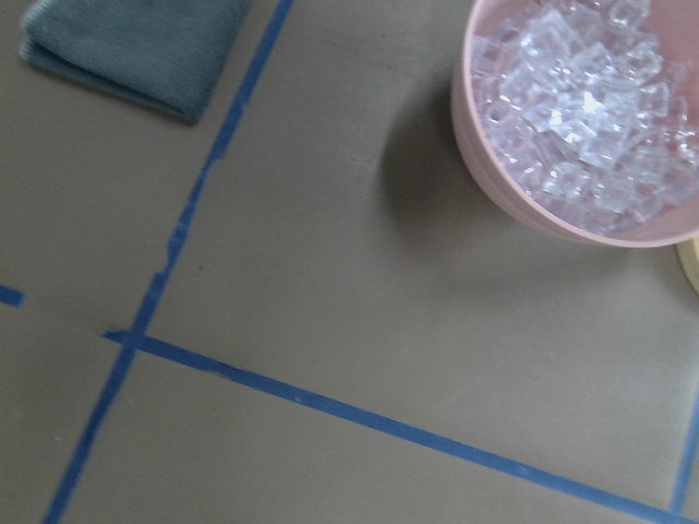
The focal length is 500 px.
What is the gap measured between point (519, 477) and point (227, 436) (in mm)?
201

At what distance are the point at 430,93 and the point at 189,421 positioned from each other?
0.283 metres

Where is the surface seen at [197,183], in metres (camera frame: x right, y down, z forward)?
(-0.103, -0.051, 0.339)

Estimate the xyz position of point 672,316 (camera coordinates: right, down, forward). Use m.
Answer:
(0.244, 0.042, 0.383)

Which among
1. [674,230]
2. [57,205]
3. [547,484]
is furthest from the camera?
[547,484]

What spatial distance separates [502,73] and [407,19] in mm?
103

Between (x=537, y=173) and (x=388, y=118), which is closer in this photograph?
(x=537, y=173)

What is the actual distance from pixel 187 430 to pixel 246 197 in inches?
6.15

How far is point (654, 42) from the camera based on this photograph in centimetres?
33.7

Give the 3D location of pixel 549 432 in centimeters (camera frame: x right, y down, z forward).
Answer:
(14.1, 12.2, 35.7)

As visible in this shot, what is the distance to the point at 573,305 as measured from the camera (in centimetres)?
37.1

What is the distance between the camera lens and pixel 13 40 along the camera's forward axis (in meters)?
0.332

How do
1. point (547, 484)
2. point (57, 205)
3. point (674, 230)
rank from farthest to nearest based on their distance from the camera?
point (547, 484) > point (57, 205) > point (674, 230)

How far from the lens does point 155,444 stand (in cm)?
31.6

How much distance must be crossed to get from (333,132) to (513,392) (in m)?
0.224

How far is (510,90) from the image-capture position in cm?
31.7

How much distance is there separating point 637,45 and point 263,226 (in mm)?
275

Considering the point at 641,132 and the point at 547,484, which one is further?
the point at 547,484

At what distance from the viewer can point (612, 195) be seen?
0.323 meters

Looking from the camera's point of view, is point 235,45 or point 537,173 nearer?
point 537,173

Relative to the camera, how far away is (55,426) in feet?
1.011

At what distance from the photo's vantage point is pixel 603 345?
0.371 metres

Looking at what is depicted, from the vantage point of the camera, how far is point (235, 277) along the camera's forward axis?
33.6cm
